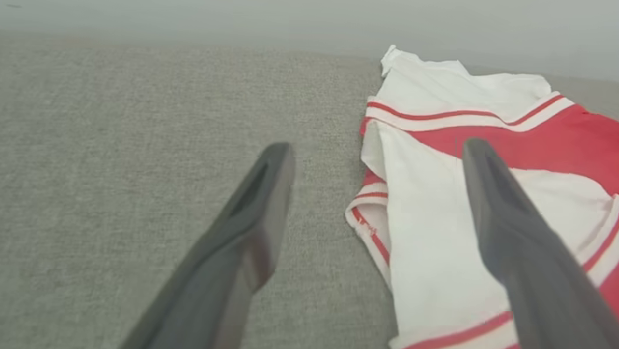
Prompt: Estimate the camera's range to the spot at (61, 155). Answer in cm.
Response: 23.3 cm

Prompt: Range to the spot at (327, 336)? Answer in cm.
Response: 17.8 cm

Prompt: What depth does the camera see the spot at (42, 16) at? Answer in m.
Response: 0.467 m

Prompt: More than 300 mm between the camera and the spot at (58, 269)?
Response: no

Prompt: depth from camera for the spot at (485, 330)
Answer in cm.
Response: 17.8 cm

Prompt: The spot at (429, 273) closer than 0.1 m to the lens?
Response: no

